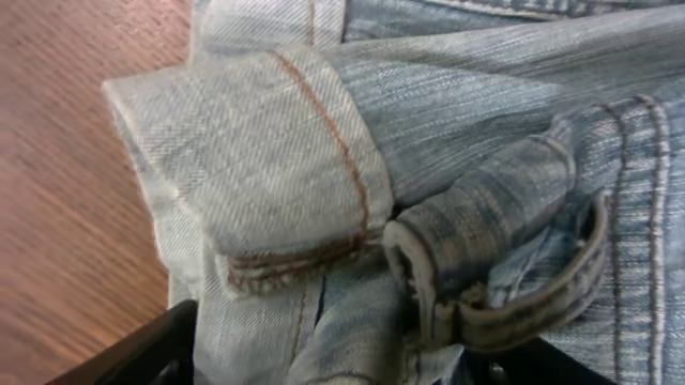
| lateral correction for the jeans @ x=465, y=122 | Right |
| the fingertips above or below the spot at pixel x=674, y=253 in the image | Below |
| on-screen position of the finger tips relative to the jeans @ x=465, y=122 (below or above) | Below |
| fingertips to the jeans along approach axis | 11 millimetres |
